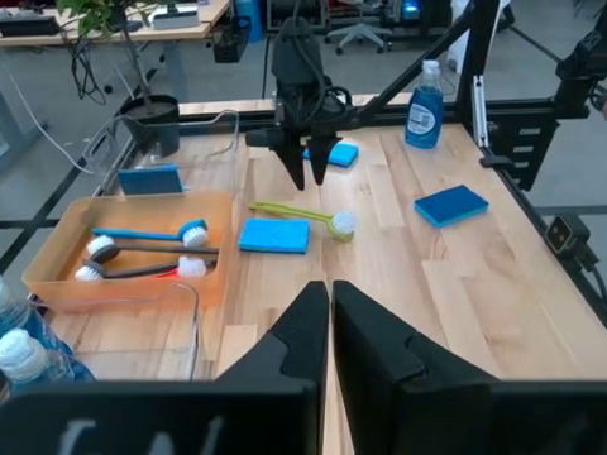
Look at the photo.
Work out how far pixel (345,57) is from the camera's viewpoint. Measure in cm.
381.4

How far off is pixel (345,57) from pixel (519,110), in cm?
317.3

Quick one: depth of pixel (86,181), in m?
2.412

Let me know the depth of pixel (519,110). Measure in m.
0.928

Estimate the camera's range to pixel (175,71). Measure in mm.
2523

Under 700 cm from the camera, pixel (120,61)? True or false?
true

